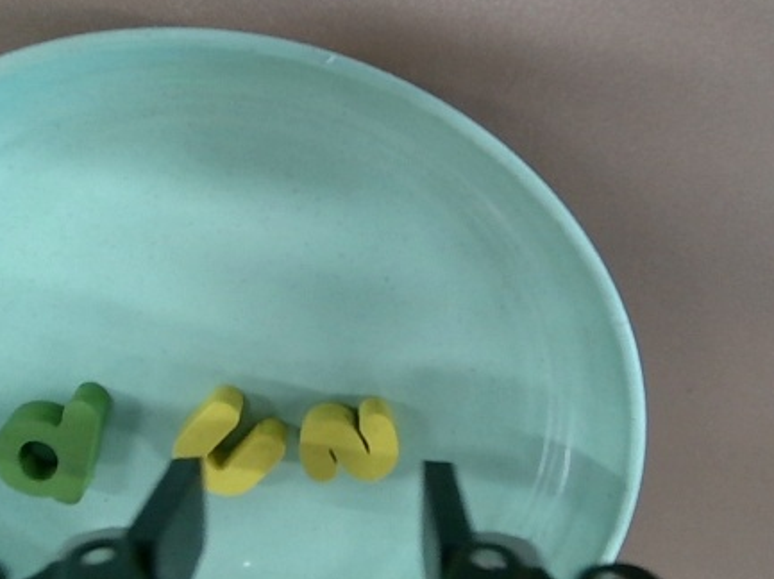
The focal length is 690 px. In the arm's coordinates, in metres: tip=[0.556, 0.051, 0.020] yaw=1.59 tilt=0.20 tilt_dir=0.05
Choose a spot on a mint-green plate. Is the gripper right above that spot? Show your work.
Mint-green plate: pixel (161, 213)
Where the gripper would land: (318, 469)
Offset right in the image ≈ -0.034 m
Offset up in the image ≈ 0.066 m
Image right, in the arm's axes = (cos(yaw), sin(yaw)) = (cos(1.59), sin(1.59)) = (-0.019, 1.000)
Image up, in the arm's axes = (-sin(yaw), cos(yaw)) = (-1.000, -0.019)
Move = offset right × image right + offset up × image up = -0.034 × (-0.019, 1.000) + 0.066 × (-1.000, -0.019) = (-0.065, -0.035) m
Goal = tip + move = (0.556, 0.051) + (-0.065, -0.035) = (0.491, 0.016) m
Distance to move = √((-0.065)² + (-0.035)²) = 0.074 m
Lined up (within 0.02 m)? 0.074 ≥ 0.02, so no
